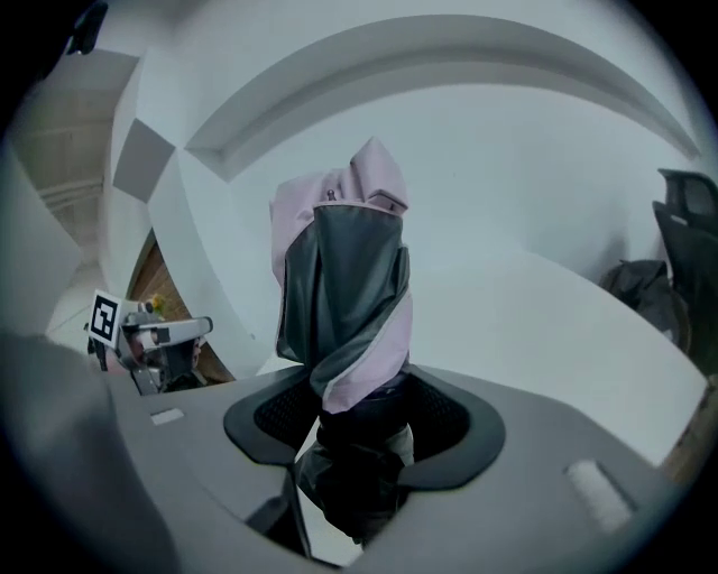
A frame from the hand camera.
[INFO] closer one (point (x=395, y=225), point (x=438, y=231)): point (x=395, y=225)
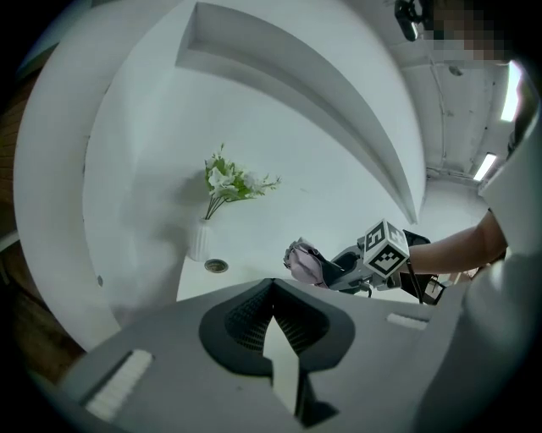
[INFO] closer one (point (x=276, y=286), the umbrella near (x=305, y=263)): point (x=276, y=286)
